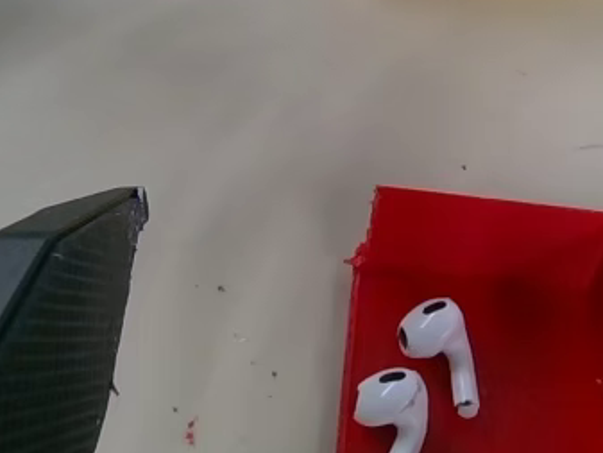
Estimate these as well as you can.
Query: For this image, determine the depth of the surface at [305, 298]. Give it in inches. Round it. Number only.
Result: 9
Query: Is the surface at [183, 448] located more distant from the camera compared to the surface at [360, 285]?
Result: No
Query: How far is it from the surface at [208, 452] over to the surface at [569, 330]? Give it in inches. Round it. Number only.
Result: 4
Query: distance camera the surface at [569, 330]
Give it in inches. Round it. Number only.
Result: 8
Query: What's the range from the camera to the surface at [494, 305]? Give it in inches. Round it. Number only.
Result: 8
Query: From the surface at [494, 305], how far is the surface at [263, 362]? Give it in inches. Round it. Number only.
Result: 3
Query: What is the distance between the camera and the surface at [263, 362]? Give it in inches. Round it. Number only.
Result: 8
